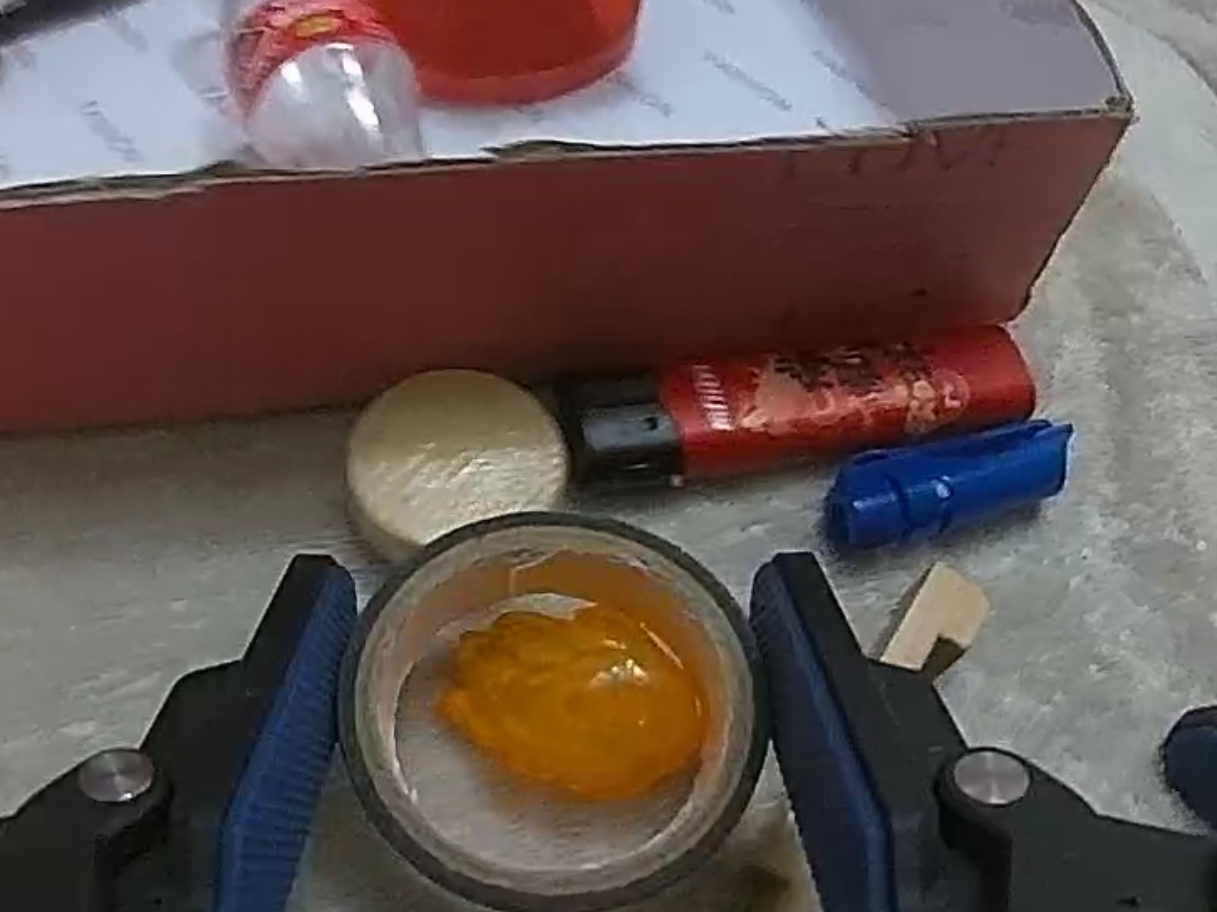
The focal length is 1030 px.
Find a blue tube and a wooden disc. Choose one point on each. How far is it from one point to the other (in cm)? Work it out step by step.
Blue tube: at (946, 483), depth ~ 14.7 cm
Wooden disc: at (460, 458), depth ~ 14.1 cm
Gap in the image plane ~ 7.3 cm
Depth gap = 14.7 - 14.1 = 0.6 cm
Total distance = sqrt(gap in the image plane**2 + depth gap**2) = sqrt(7.3**2 + 0.6**2) = 7.3 cm
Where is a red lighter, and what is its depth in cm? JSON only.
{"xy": [820, 399], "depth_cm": 15.5}
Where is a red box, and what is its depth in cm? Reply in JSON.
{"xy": [275, 312], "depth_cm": 13.5}
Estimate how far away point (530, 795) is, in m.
0.117
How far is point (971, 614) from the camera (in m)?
0.134
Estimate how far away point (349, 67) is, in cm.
16.1
